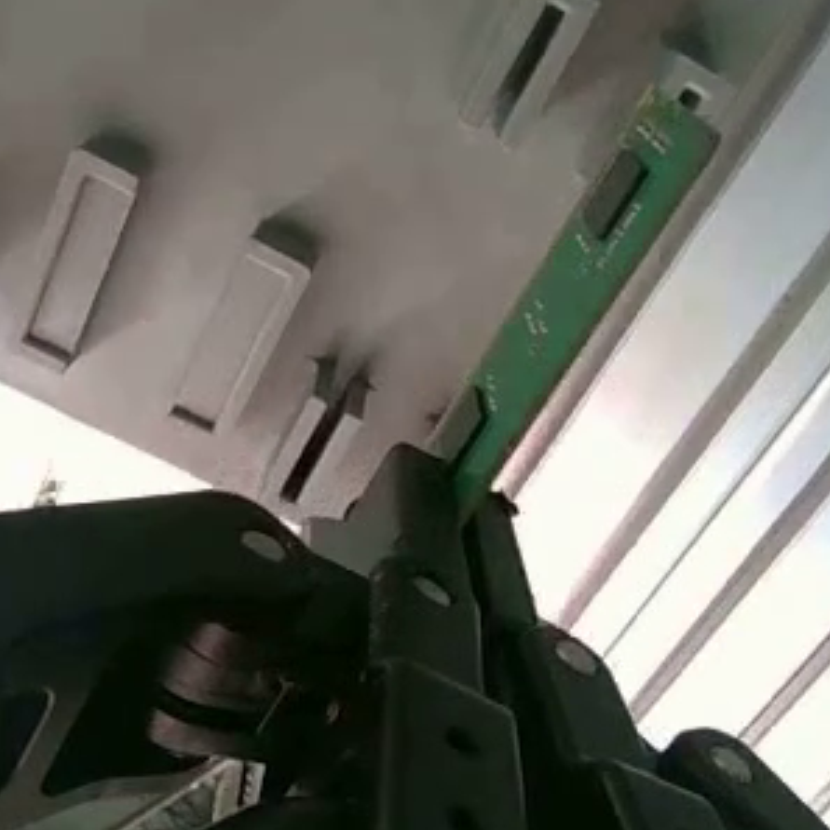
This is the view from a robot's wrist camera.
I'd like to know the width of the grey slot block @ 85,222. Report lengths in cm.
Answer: About 1.7 centimeters
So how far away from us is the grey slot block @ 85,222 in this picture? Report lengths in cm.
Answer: About 27.9 centimeters
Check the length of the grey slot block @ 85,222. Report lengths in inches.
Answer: About 2.2 inches
